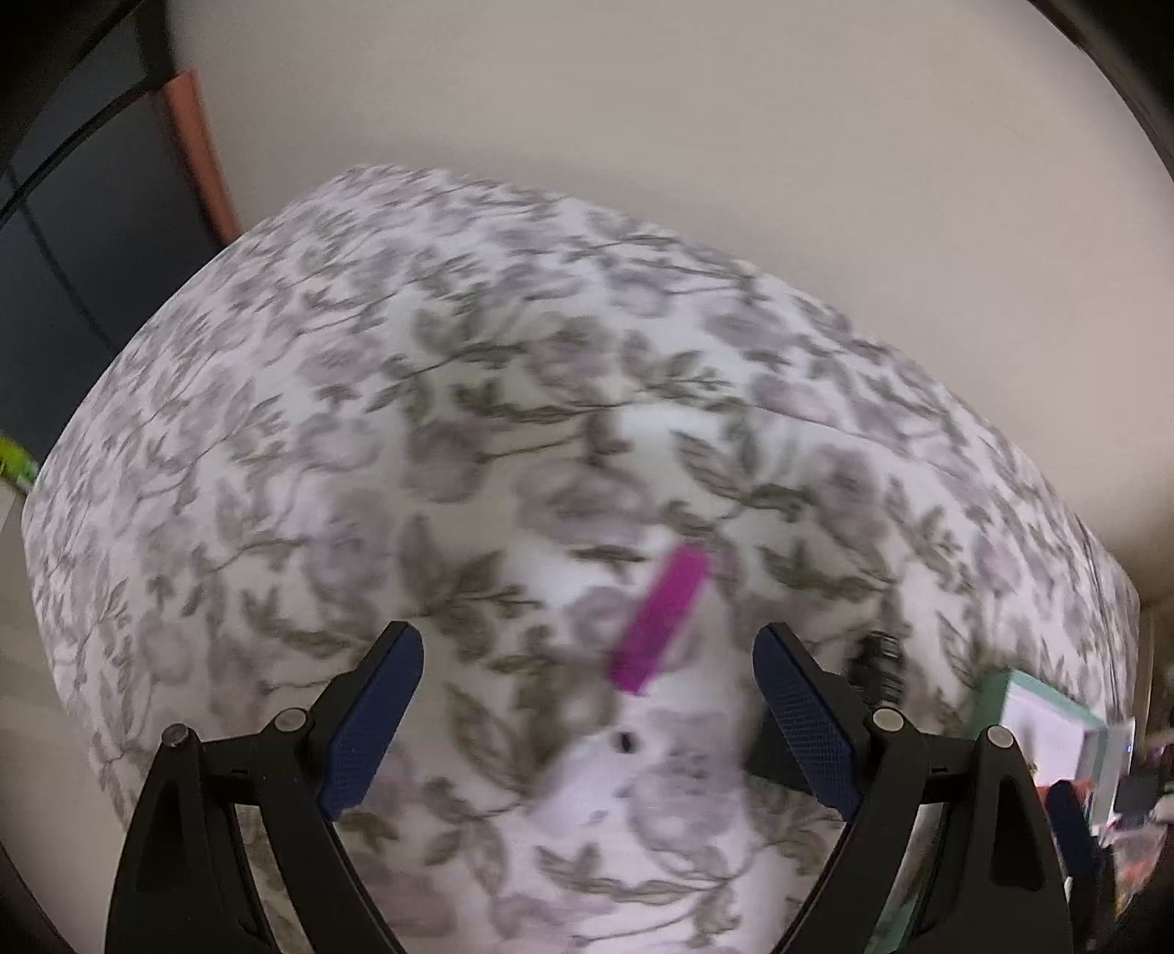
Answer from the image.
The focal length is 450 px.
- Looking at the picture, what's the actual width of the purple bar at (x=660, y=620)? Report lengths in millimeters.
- 23 mm
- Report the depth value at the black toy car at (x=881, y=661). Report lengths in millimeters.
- 186 mm
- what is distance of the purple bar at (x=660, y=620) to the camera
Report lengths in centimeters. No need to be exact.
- 21 cm
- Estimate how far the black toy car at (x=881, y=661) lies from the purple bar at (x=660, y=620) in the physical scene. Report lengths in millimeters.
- 122 mm
